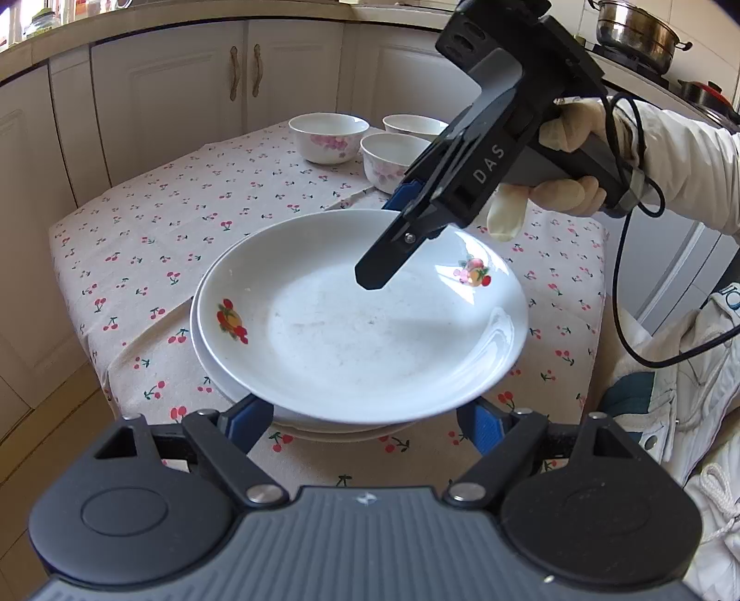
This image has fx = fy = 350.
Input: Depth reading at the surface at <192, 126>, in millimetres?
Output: 634 mm.
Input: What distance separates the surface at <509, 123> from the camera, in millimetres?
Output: 128 mm.
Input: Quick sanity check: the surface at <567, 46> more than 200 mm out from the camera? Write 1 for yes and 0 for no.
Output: 0
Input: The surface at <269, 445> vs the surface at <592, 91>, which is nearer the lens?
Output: The surface at <592, 91>.
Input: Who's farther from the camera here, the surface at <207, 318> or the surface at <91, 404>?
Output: The surface at <91, 404>.
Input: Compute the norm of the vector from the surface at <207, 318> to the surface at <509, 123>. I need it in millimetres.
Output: 167 mm.
